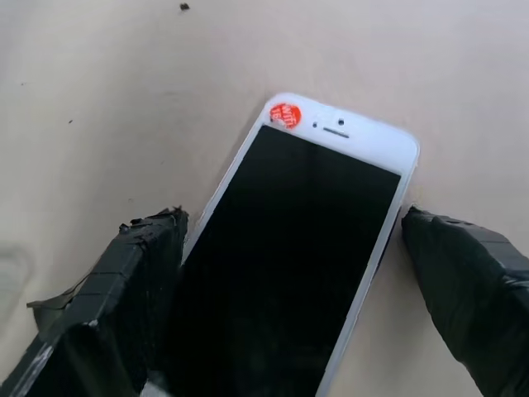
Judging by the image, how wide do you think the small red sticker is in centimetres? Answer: 1.2 centimetres
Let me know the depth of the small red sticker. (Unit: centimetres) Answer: 12.0 centimetres
